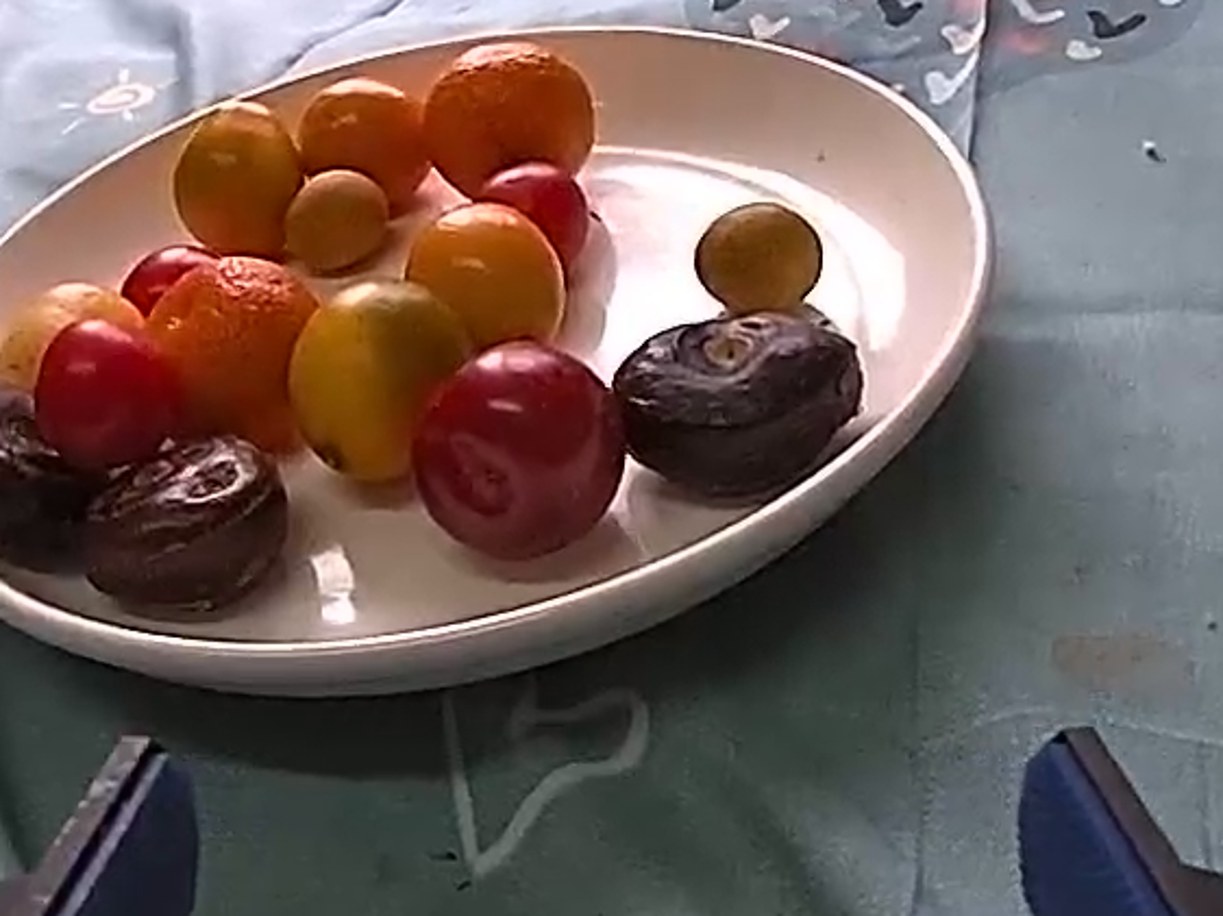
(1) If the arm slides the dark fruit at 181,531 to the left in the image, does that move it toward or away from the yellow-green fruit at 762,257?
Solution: away from
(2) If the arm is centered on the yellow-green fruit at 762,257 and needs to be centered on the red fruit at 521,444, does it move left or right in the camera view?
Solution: left
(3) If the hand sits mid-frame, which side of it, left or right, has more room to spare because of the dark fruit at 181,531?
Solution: right
